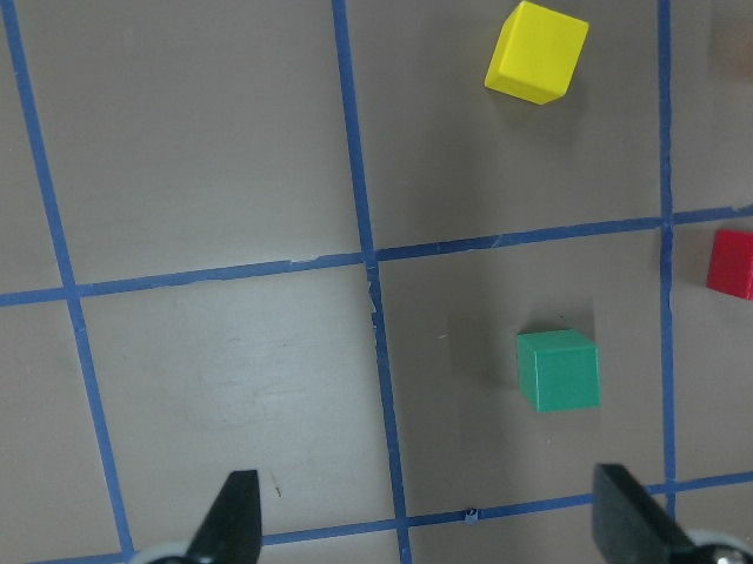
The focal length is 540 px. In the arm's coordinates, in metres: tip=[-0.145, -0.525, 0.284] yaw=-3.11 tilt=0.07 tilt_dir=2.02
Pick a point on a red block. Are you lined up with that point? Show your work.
Red block: pixel (731, 270)
Where the gripper would land: (384, 294)
Gap right in the picture ≈ 0.275 m
Gap up in the picture ≈ 0.020 m
Picture right, in the arm's axes = (cos(yaw), sin(yaw)) = (cos(-3.11), sin(-3.11)) = (-1.000, -0.032)
Picture up, in the arm's axes = (-sin(yaw), cos(yaw)) = (0.032, -1.000)
Move = gap right × picture right + gap up × picture up = 0.275 × (-1.000, -0.032) + 0.020 × (0.032, -1.000) = (-0.274, -0.029) m
Target = tip + move = (-0.145, -0.525) + (-0.274, -0.029) = (-0.419, -0.554) m
Length of the move = √((-0.274)² + (-0.029)²) = 0.276 m
Lined up (within 0.02 m)? 0.276 ≥ 0.02, so no
